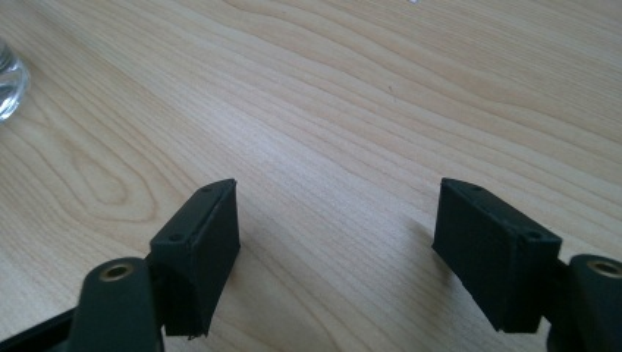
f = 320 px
Query: What's the distance from my viewpoint to the point at <99, 60>?
Result: 0.157 m.
Query: Of the point at <495, 264> and the point at <264, 233>, which is a longer way from the camera?
Result: The point at <264, 233>.
Query: Let me know the depth of the point at <440, 308>.
Result: 0.102 m.
Query: please estimate depth for the point at <478, 147>
Result: 0.135 m.
Query: Checking: how far is the point at <289, 233> from my camera right now?
Result: 0.113 m.
Query: Distance from the point at <99, 60> to the point at <478, 147>?
Result: 0.183 m.
